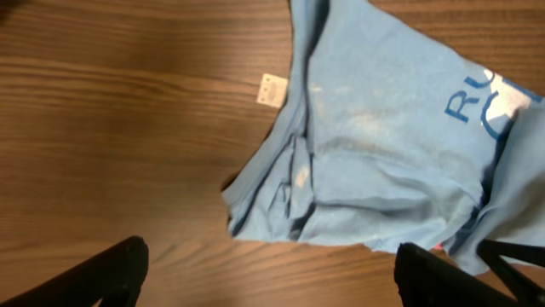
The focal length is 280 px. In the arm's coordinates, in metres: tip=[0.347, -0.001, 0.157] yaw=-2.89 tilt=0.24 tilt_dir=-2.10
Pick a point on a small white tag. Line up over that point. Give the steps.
Small white tag: at (273, 89)
Where the gripper would land: (242, 139)
Gap right in the image ≈ 0.028 m
Gap up in the image ≈ 0.045 m
Image right, in the arm's axes = (cos(yaw), sin(yaw)) = (cos(-2.89), sin(-2.89)) = (-0.969, -0.249)
Image up, in the arm's axes = (-sin(yaw), cos(yaw)) = (0.249, -0.969)
Move = gap right × image right + gap up × image up = 0.028 × (-0.969, -0.249) + 0.045 × (0.249, -0.969) = (-0.016, -0.051) m
New position = tip + move = (0.347, -0.001) + (-0.016, -0.051) = (0.331, -0.052) m
Distance to move = √((-0.016)² + (-0.051)²) = 0.053 m
Lined up already (within 0.02 m)? 0.053 ≥ 0.02, so no
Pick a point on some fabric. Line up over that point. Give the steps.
Fabric: at (368, 173)
Where the gripper would land: (242, 139)
Gap right in the image ≈ 0.128 m
Gap up in the image ≈ -0.039 m
Image right, in the arm's axes = (cos(yaw), sin(yaw)) = (cos(-2.89), sin(-2.89)) = (-0.969, -0.249)
Image up, in the arm's axes = (-sin(yaw), cos(yaw)) = (0.249, -0.969)
Move = gap right × image right + gap up × image up = 0.128 × (-0.969, -0.249) + (-0.039) × (0.249, -0.969) = (-0.134, 0.006) m
New position = tip + move = (0.347, -0.001) + (-0.134, 0.006) = (0.213, 0.005) m
Distance to move = √((-0.134)² + 0.006²) = 0.134 m
Lined up already (within 0.02 m)? 0.134 ≥ 0.02, so no
